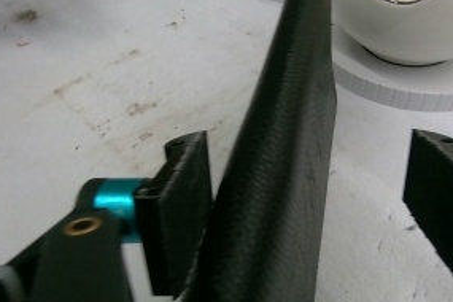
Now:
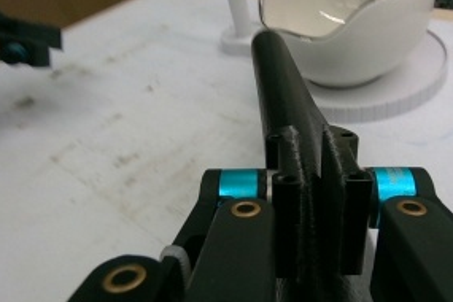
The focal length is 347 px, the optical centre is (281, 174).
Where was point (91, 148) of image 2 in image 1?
[102, 86]
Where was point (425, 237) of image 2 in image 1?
on the gripper
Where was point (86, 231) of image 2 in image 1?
hidden
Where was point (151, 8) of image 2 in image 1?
out of view
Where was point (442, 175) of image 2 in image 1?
out of view
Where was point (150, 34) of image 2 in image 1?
out of view
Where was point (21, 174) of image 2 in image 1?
[18, 103]
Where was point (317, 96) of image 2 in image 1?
[373, 70]
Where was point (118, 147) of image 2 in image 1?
[133, 90]
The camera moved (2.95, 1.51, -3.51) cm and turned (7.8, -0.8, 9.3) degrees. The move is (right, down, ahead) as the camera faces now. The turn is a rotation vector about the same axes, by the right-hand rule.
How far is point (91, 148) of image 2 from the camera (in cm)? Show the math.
In image 1: (102, 86)
Lens distortion: small
Without the rotation = (102, 86) rotated by (-7.8, 0.8, -9.3) degrees = (104, 164)
Disparity in y = 164 − 148 = 16 px
Pixels from centre = 164 − 174 = -10 px
Depth = (focal length × move down − pixels from centre × move ahead) ÷ disparity = (347 × 1.51 − (-10) × (-3.51)) ÷ 16 = (523.97 − 35.1) ÷ 16 = 488.87 ÷ 16 = 30.6 cm
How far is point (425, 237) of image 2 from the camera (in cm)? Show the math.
In image 1: it moves with the camera, so can't triangulate
Estimated depth ≈ 6.6 cm
